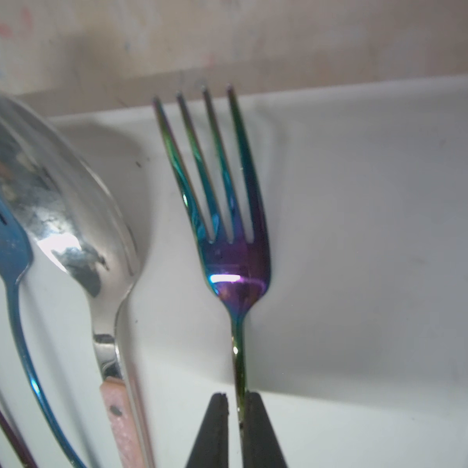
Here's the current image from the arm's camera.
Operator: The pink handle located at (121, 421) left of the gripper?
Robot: yes
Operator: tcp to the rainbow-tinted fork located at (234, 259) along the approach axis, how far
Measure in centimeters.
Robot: around 0.6 cm
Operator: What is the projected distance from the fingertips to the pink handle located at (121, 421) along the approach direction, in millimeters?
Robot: around 9 mm
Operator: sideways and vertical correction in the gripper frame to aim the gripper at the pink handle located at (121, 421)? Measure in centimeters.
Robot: 5.8 cm to the left / 3.2 cm down
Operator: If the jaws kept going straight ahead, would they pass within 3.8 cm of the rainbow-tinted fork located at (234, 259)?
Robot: no
